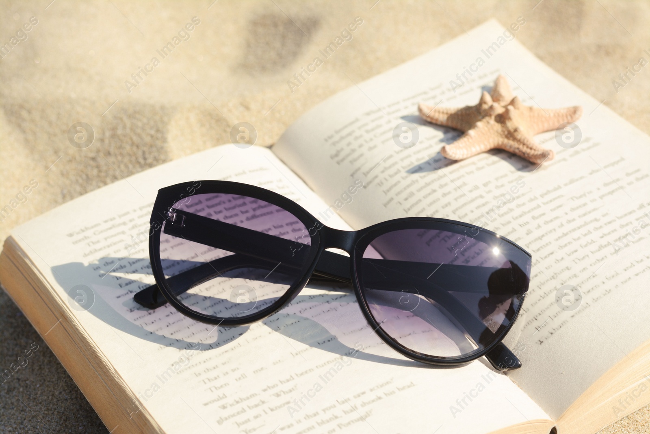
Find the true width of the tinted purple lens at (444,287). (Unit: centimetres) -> 5.8 cm
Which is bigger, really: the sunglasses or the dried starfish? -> the sunglasses
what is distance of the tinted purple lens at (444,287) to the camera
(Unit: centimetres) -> 22.3 cm
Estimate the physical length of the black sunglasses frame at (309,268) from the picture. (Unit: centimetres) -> 13.8 cm
